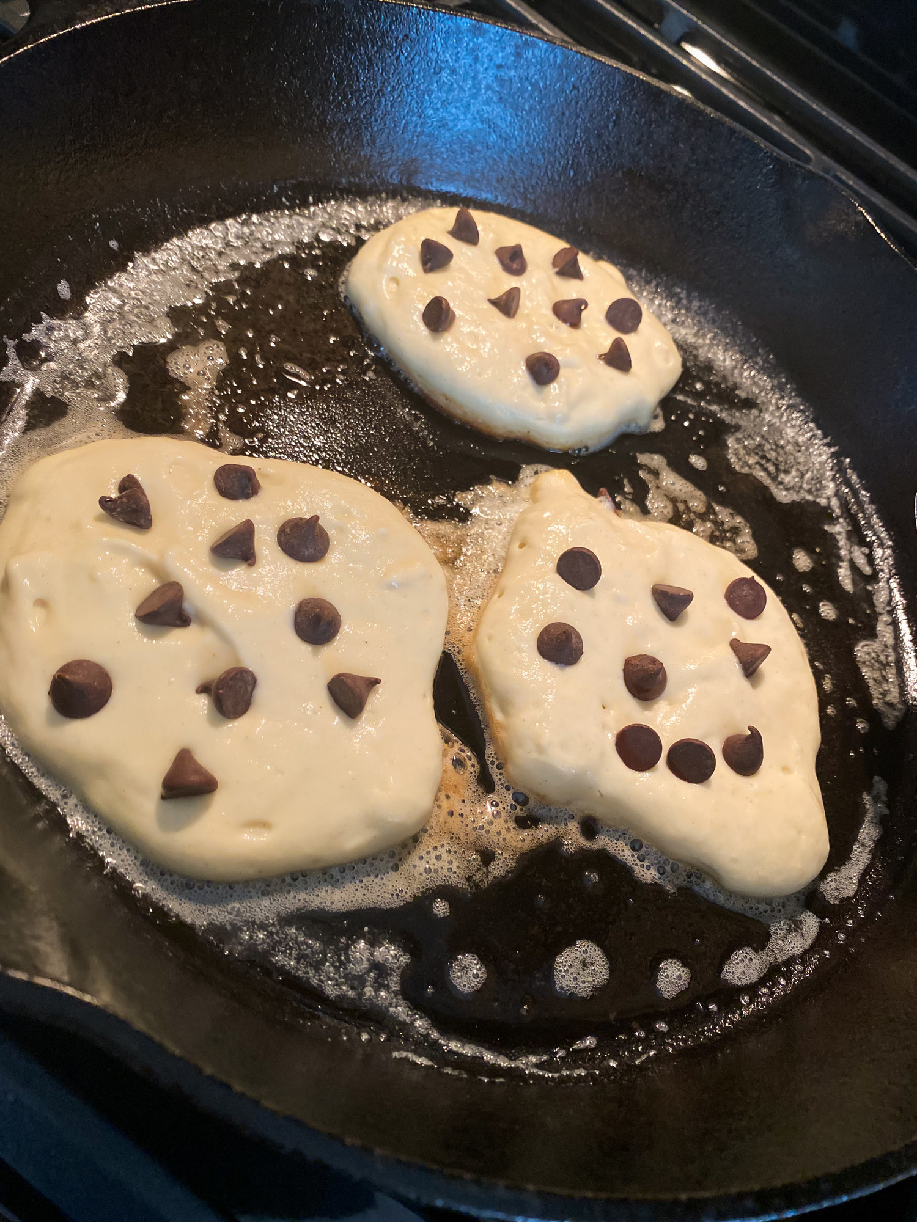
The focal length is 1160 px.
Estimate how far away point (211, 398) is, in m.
0.314
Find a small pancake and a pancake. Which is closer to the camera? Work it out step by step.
Small pancake: pixel (512, 335), depth ≈ 33.3 cm
Pancake: pixel (654, 690), depth ≈ 28.7 cm
Depths: 28.7 < 33.3
Closer: pancake
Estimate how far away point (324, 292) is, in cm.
34.1
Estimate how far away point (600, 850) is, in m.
0.287
